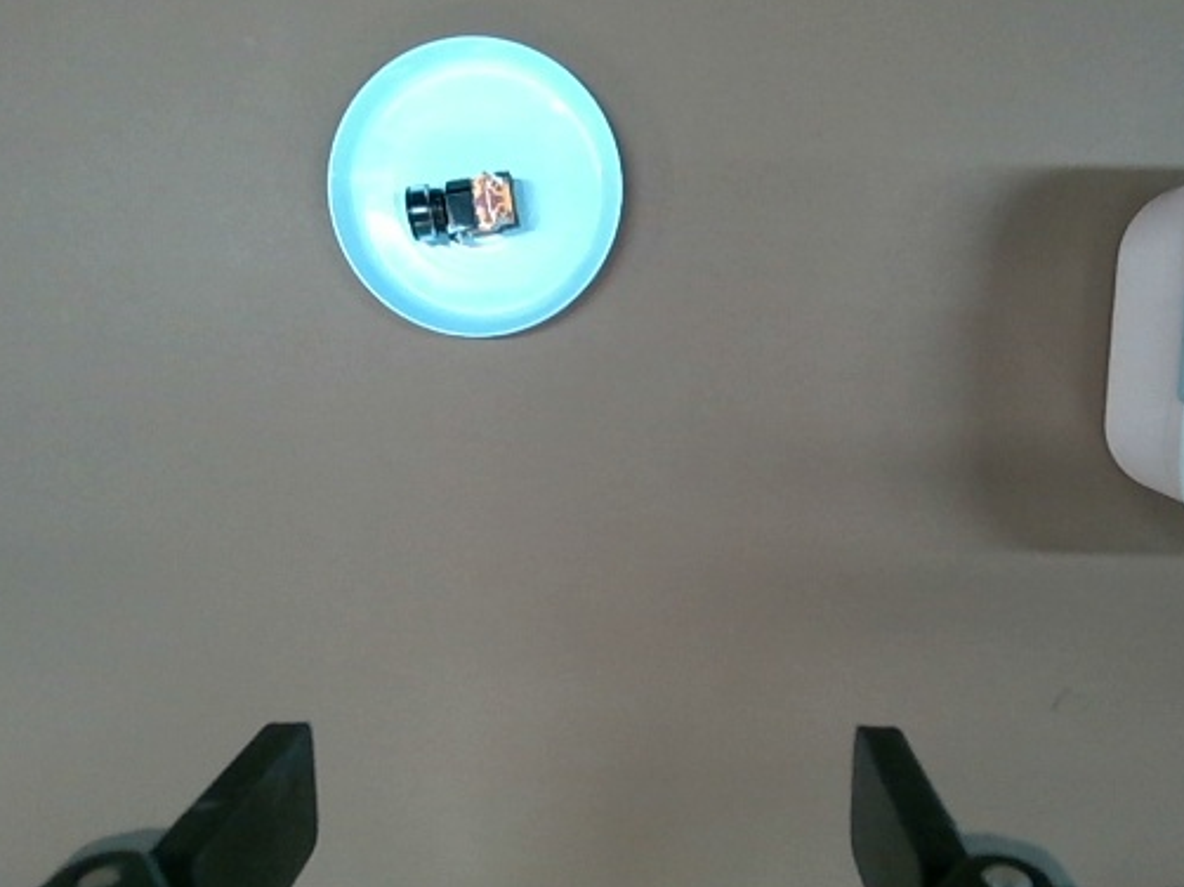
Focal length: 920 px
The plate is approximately seven inches in width.
